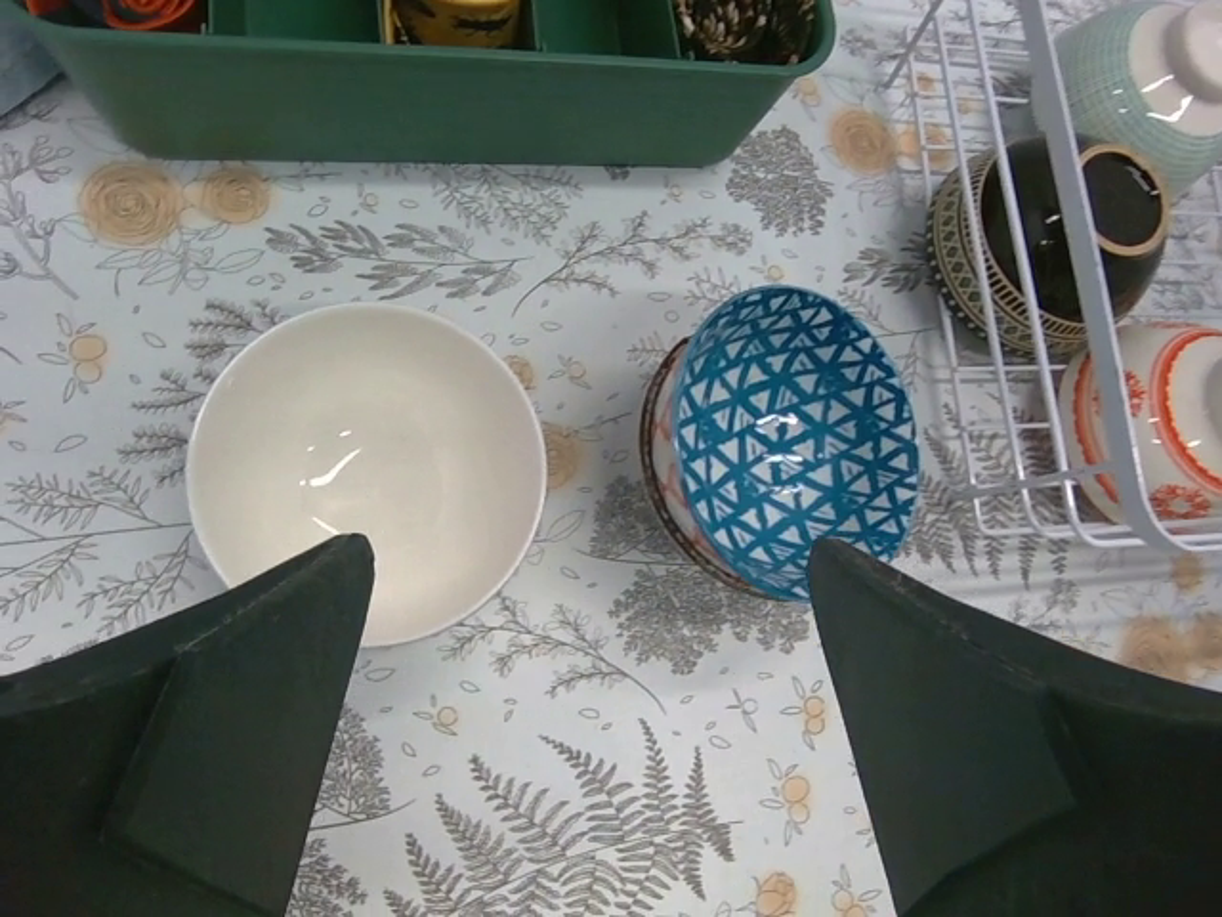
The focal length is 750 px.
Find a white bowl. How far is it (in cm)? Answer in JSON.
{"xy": [371, 421], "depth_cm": 29.9}
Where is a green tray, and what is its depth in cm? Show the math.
Location: (180, 96)
Edge pixels: (75, 83), (789, 83)
Size in the image = 789 − 75 = 714 px
True size ≈ 26.9 cm
Depth = focal length × true size / size in the image = 750 × 26.9 / 714 = 28.3 cm
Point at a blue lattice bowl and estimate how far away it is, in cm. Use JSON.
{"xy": [795, 430], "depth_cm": 32.5}
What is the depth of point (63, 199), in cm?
30.5
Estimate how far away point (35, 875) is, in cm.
6.5
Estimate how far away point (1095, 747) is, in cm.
6.6
